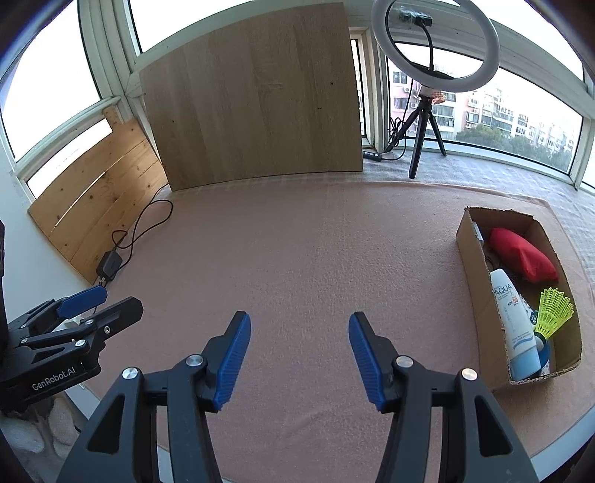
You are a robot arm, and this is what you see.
**Question:** Depth-wise, which is further back, the surface at [416, 422] or the surface at [280, 396]?
A. the surface at [280, 396]
B. the surface at [416, 422]
**Answer:** A. the surface at [280, 396]

**Question:** Say the depth of the surface at [132, 243].
A. 252 mm
B. 466 mm
**Answer:** B. 466 mm

**Question:** What is the true 3D distance from the surface at [163, 205] to the surface at [280, 396]?
A. 350 mm
B. 1618 mm
C. 583 mm
D. 971 mm
**Answer:** C. 583 mm

**Question:** What's the camera depth reading for the surface at [172, 355]?
A. 273 mm
B. 459 mm
C. 163 mm
**Answer:** A. 273 mm

**Question:** What is the distance between the surface at [172, 355] and the surface at [153, 121], measured point to point?
A. 597 mm
B. 410 mm
**Answer:** A. 597 mm

**Question:** Could you estimate how far the surface at [456, 105] is from the camera?
A. 726 mm
B. 416 mm
C. 1264 mm
D. 239 mm
**Answer:** B. 416 mm

**Question:** camera to the surface at [153, 121] distance pls
A. 460 mm
B. 311 mm
**Answer:** A. 460 mm

**Question:** Range to the surface at [163, 205]?
A. 559 mm
B. 257 mm
C. 54 mm
D. 118 mm
**Answer:** A. 559 mm

